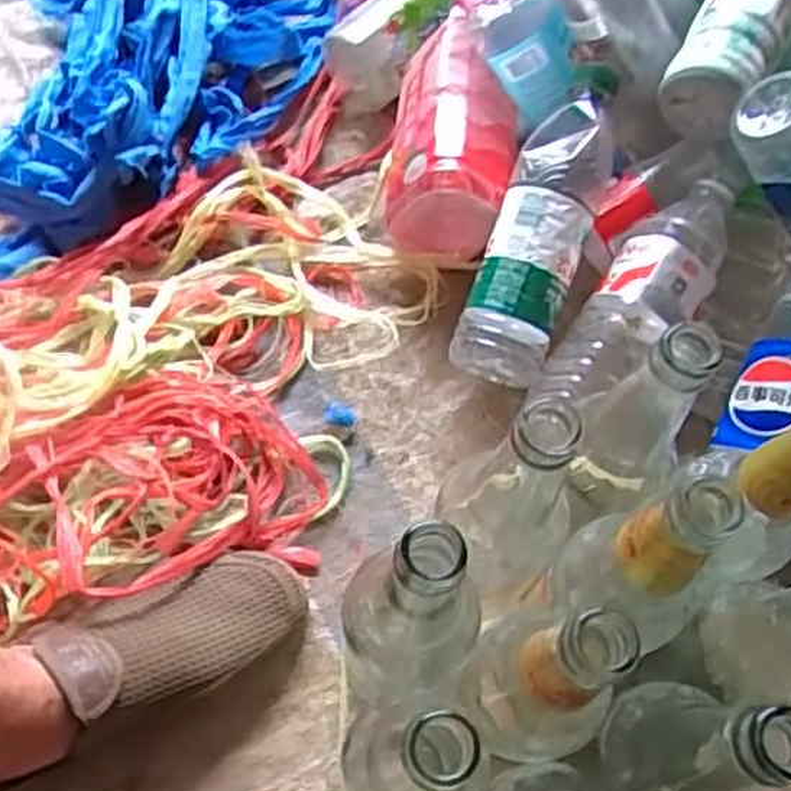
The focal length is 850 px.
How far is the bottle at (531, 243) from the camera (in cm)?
59.1
